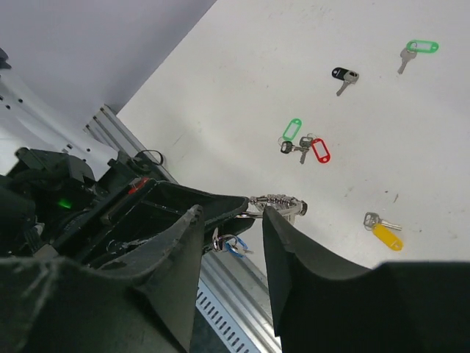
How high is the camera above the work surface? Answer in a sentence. The camera is 0.490 m above the work surface.
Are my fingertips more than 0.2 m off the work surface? yes
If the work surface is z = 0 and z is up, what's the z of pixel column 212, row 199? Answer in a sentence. Pixel column 212, row 199 is 0.310 m above the work surface.
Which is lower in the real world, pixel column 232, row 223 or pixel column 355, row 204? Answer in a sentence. Of pixel column 232, row 223 and pixel column 355, row 204, pixel column 355, row 204 is lower.
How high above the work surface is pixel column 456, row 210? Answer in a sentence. Pixel column 456, row 210 is 0.000 m above the work surface.
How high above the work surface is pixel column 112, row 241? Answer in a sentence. Relative to the work surface, the height of pixel column 112, row 241 is 0.342 m.
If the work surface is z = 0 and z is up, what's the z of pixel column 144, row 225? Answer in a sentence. Measured up from the work surface, pixel column 144, row 225 is at 0.321 m.
